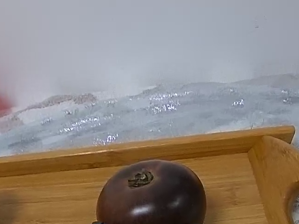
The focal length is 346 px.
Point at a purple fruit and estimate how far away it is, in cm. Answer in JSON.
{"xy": [151, 206], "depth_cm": 18.5}
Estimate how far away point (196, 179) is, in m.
0.200
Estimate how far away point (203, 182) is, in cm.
26.5
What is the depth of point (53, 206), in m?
0.267
